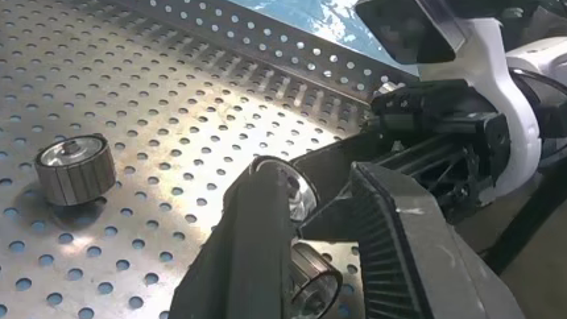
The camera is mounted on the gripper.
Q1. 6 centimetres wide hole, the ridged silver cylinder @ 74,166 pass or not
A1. Yes.

